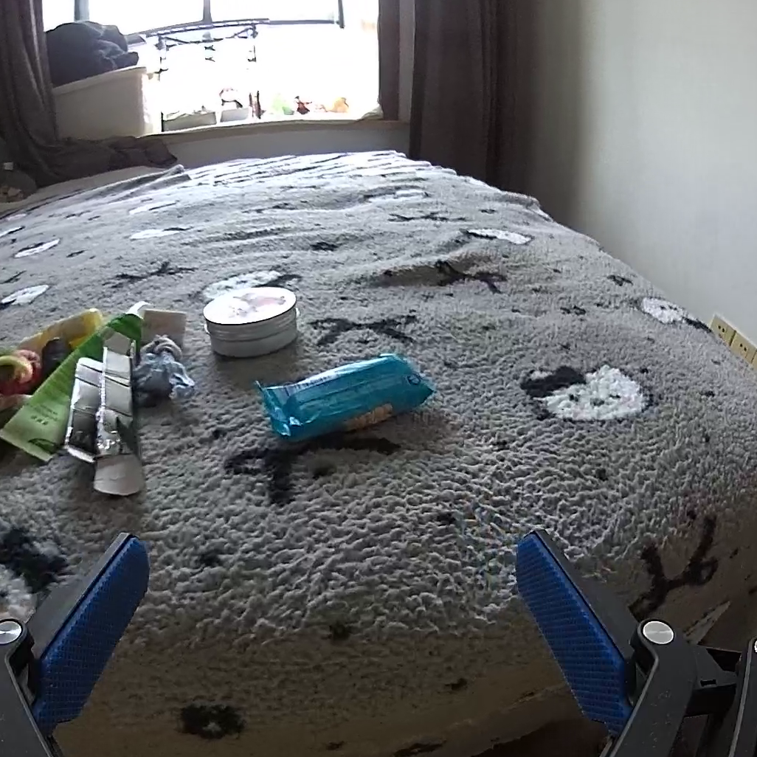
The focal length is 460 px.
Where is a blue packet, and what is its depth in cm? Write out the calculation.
Location: (344, 396)
Endpoints: (266, 414), (427, 380)
Size in the image = sqrt((427 - 266)^2 + (414 - 380)^2) = 165 px
Physical size ≈ 9.2 cm
Distance from the camera = focal length * physical size / size in the image = 460 * 9.2 / 165 = 25.6 cm
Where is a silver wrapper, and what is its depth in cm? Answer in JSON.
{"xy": [105, 407], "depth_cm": 24.1}
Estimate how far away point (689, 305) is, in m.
0.950
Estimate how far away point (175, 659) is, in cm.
16.3
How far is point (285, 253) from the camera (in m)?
0.491
